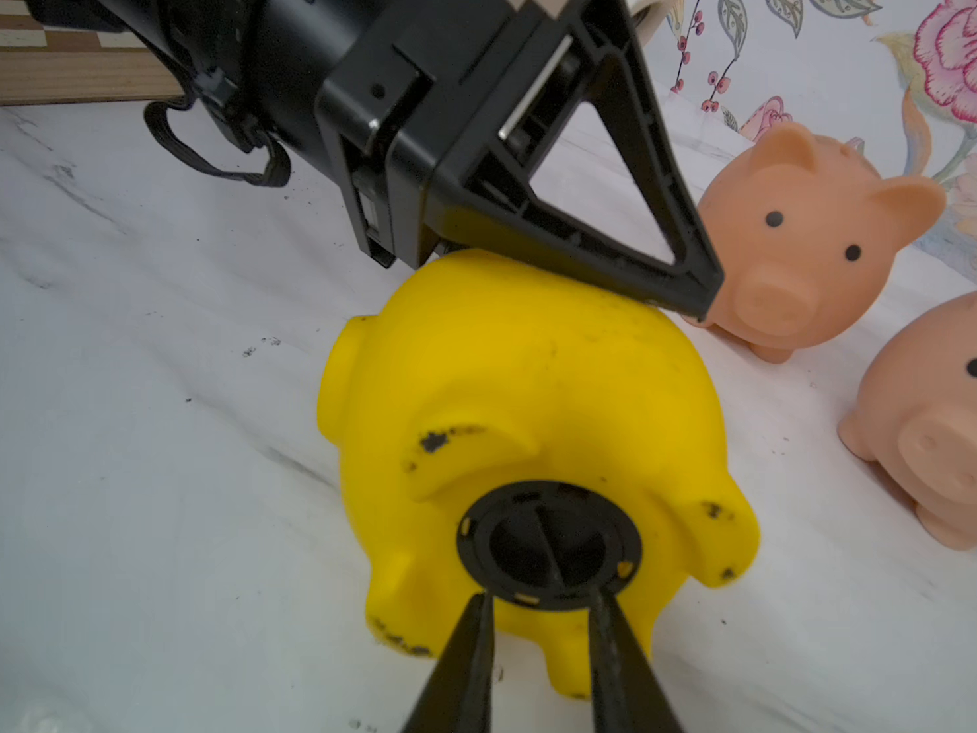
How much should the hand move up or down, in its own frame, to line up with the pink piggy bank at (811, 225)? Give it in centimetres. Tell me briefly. It's 5.2 centimetres up.
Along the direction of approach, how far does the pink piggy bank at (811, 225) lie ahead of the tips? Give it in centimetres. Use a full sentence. The remaining forward travel before the fingers are even with the pink piggy bank at (811, 225) is 14.6 centimetres.
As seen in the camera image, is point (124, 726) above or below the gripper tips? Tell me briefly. Point (124, 726) appears below the gripper tips in the camera image.
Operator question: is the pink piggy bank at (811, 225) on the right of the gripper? yes
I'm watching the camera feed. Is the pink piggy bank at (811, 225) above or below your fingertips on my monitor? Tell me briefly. The pink piggy bank at (811, 225) appears above the fingertips in the shot.
